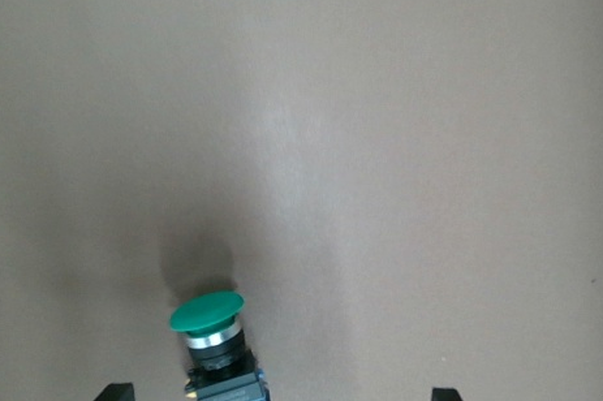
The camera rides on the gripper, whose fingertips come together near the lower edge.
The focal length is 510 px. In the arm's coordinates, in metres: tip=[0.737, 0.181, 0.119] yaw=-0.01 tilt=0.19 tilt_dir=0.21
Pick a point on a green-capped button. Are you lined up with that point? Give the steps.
Green-capped button: at (209, 313)
Spot straight below the gripper: (259, 308)
Error right in the picture ≈ -0.026 m
Error up in the picture ≈ 0.006 m
Picture right, in the arm's axes = (cos(yaw), sin(yaw)) = (cos(-0.01), sin(-0.01)) = (1.000, -0.010)
Picture up, in the arm's axes = (-sin(yaw), cos(yaw)) = (0.010, 1.000)
Move = error right × picture right + error up × picture up = -0.026 × (1.000, -0.010) + 0.006 × (0.010, 1.000) = (-0.026, 0.006) m
New position = tip + move = (0.737, 0.181) + (-0.026, 0.006) = (0.711, 0.187) m
Length of the move = √((-0.026)² + 0.006²) = 0.027 m
Lined up (within 0.02 m)? 0.027 ≥ 0.02, so no
